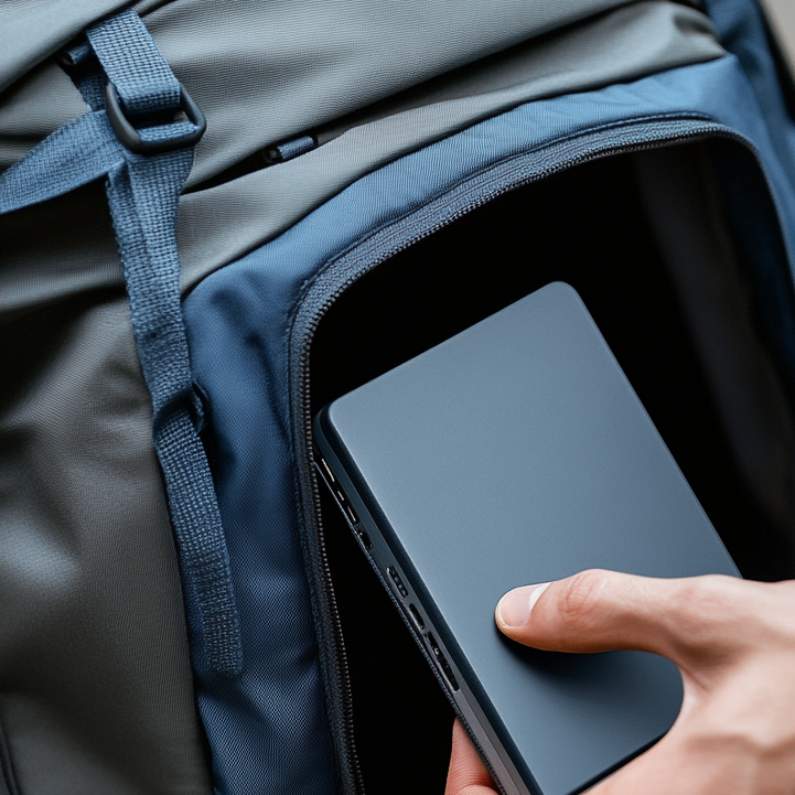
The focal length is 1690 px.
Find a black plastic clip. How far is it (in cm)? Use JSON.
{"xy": [161, 143], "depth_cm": 50.5}
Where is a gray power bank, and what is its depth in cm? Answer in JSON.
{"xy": [514, 518], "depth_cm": 55.3}
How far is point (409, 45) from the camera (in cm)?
55.2
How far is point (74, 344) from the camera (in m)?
0.519
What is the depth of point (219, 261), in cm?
51.9
